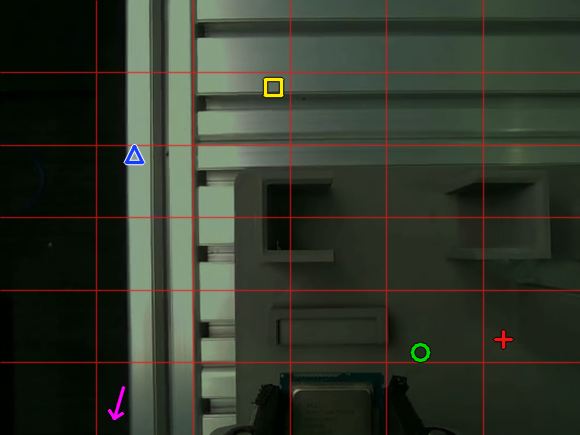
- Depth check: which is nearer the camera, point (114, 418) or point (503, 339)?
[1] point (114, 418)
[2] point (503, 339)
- 2
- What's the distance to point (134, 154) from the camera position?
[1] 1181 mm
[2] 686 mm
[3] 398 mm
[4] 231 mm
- 4
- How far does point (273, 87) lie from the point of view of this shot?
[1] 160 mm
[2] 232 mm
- 2
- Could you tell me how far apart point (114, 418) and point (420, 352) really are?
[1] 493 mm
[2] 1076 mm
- 2
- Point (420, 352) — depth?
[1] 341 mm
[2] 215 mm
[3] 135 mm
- 2
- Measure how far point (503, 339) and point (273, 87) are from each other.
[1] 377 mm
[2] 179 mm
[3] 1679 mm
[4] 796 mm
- 2
